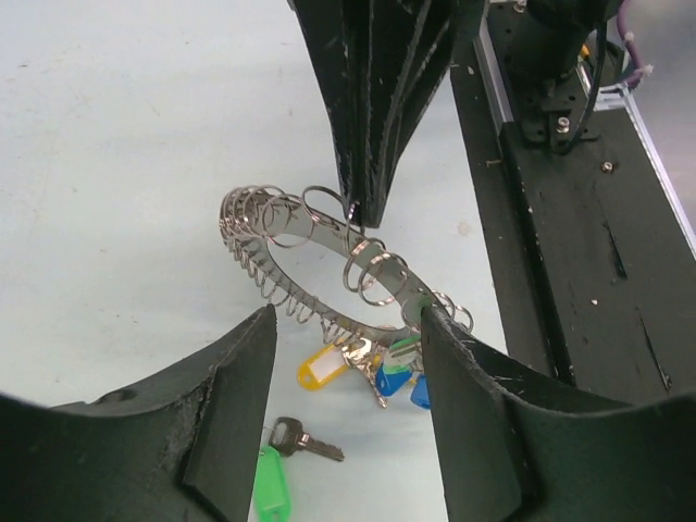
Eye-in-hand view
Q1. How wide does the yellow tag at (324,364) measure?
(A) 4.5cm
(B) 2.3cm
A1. B

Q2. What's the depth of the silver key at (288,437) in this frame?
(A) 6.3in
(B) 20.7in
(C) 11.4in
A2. C

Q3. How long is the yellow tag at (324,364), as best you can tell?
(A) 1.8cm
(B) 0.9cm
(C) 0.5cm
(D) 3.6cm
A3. D

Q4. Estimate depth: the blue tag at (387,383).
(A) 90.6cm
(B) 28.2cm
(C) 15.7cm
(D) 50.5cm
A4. B

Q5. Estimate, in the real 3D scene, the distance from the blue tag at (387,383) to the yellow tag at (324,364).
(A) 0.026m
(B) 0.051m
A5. B

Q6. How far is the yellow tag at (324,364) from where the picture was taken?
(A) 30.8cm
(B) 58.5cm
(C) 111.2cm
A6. A

